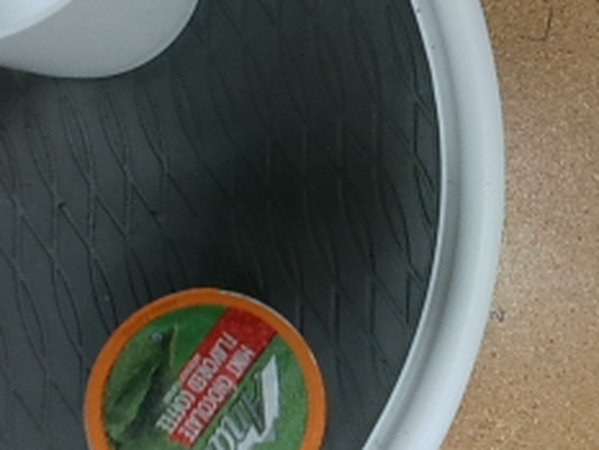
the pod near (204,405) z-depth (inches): 7
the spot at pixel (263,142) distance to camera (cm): 21
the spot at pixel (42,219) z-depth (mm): 215
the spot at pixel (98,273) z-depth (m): 0.22
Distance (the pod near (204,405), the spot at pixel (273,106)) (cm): 8
